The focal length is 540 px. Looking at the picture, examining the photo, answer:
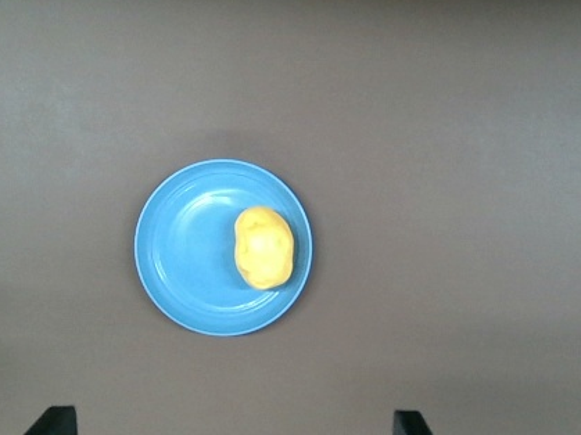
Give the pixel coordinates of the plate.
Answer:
(186, 255)

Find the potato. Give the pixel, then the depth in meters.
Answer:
[262, 247], 0.526 meters

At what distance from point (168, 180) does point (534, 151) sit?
41.7 centimetres

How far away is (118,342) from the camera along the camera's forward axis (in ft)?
2.032

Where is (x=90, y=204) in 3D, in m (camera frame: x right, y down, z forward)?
(-0.231, -0.015, 0.614)

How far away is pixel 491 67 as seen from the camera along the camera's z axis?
2.022 ft

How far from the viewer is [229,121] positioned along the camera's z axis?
24.15 inches

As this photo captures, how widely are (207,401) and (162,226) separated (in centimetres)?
21.2

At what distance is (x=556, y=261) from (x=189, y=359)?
1.448 feet

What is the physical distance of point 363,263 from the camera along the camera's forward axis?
621 millimetres

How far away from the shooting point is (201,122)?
61.3 cm

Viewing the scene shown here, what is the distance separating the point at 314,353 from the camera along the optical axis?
62.4 centimetres

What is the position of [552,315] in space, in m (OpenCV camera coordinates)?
(0.304, 0.114, 0.627)

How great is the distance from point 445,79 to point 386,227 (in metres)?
0.181

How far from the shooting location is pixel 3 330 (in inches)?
24.28

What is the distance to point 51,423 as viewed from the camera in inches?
5.23
